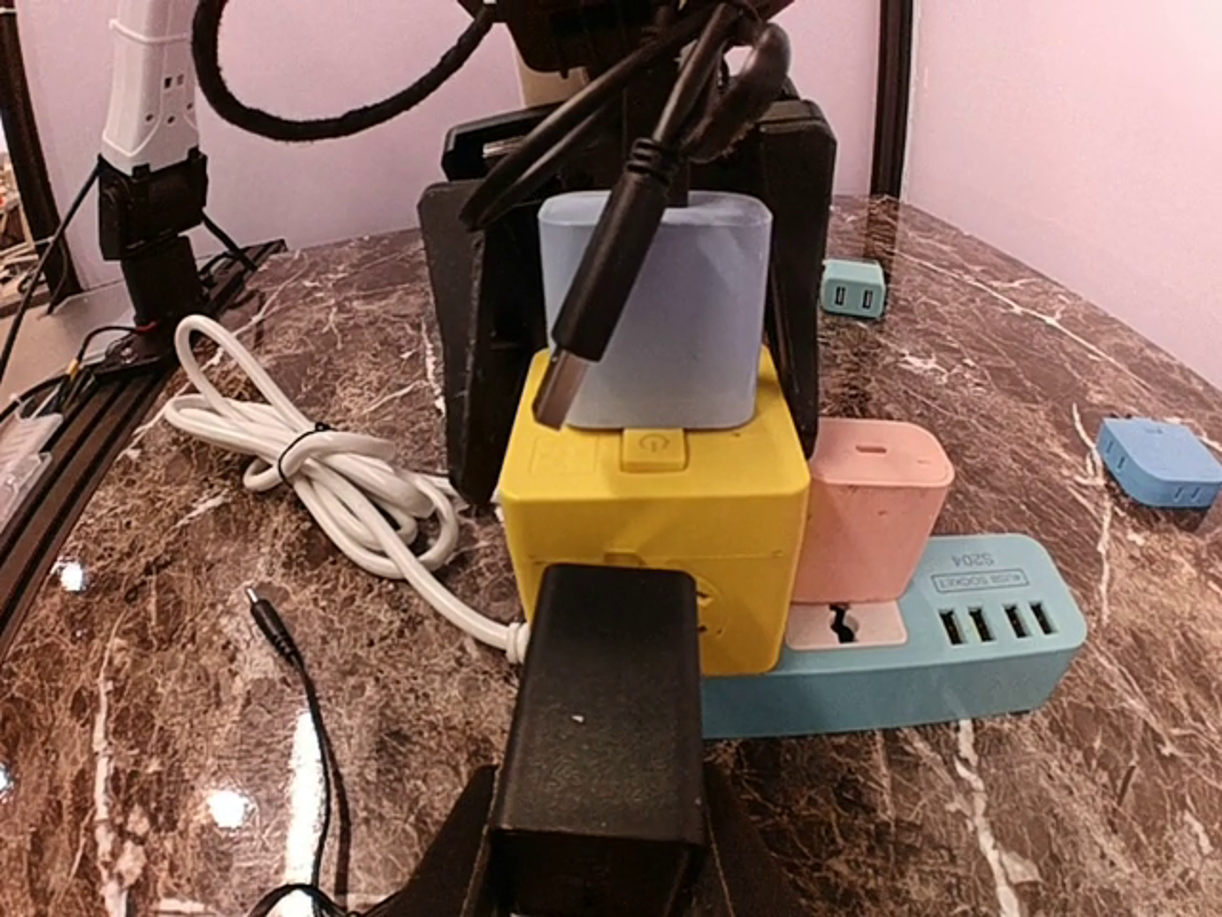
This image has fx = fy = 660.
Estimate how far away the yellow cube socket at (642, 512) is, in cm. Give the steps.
Physical size ≈ 5.3 cm
Edges: (505, 512), (804, 512)
Apparent size = 804 − 505 = 299 px
Distance = focal length × physical size / apparent size = 660 × 5.3 / 299 = 11.7 cm
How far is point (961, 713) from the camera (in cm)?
15.9
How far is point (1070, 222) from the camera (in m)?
0.460
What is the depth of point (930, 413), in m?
0.297
